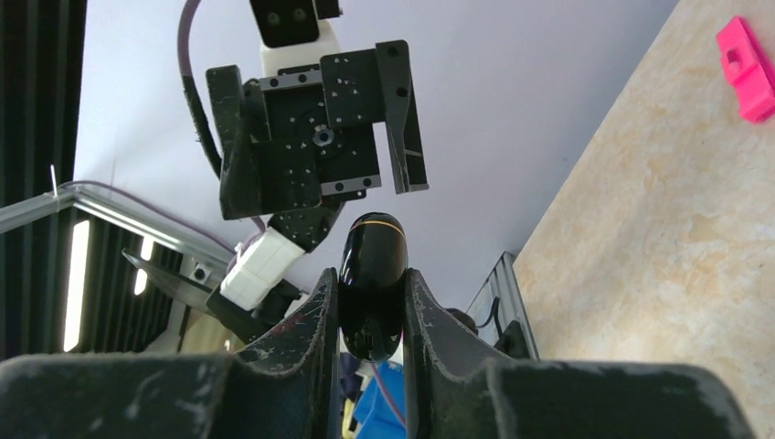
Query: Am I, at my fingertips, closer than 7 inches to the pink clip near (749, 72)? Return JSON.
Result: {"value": false}
